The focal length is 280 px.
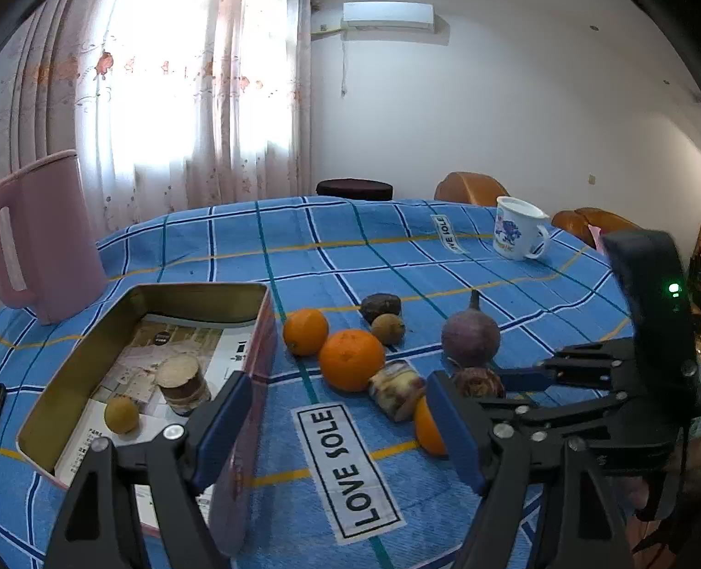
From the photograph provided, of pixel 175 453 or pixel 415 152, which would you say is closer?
pixel 175 453

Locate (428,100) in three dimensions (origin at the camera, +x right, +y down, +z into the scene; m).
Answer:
(0.710, -1.657, 2.050)

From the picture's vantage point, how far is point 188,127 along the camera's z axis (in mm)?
1035

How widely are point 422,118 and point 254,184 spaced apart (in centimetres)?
159.5

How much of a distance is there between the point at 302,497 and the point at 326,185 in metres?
2.18

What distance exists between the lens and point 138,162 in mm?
837

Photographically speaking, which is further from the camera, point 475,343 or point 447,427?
point 475,343

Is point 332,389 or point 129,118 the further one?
point 129,118

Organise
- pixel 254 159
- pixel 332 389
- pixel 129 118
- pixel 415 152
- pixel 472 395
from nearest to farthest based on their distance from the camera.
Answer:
pixel 472 395 → pixel 332 389 → pixel 129 118 → pixel 254 159 → pixel 415 152

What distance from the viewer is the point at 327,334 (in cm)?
22.4

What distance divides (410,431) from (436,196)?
2.18 meters

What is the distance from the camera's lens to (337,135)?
235.7 centimetres

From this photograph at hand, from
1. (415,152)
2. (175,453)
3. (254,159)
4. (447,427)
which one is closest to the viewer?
(175,453)

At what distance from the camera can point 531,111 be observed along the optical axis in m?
1.85

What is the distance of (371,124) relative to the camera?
2.26 metres

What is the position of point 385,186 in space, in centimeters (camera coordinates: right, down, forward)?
(28.8, -79.2, 215.7)

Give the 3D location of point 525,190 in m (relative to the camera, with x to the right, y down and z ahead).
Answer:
(1.680, -0.927, 2.208)

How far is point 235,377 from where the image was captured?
9.8 cm

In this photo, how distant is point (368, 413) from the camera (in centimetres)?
17.3

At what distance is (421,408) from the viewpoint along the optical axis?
147 millimetres

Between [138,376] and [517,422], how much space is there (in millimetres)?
268

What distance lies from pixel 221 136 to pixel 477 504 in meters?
1.64

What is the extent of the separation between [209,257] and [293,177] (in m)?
1.99
